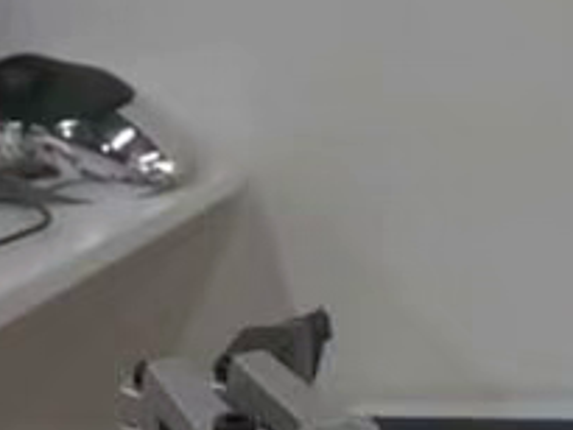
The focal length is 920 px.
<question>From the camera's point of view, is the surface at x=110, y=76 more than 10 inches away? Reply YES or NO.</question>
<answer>YES</answer>
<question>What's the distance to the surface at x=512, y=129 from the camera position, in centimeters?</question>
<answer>71.4 centimeters</answer>
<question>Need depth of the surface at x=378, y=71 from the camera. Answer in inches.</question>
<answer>29.3 inches</answer>
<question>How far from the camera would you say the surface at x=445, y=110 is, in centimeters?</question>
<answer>73.1 centimeters</answer>
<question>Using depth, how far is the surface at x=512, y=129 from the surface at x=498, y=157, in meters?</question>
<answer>0.026 meters</answer>
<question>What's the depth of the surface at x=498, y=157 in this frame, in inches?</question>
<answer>28.5 inches</answer>
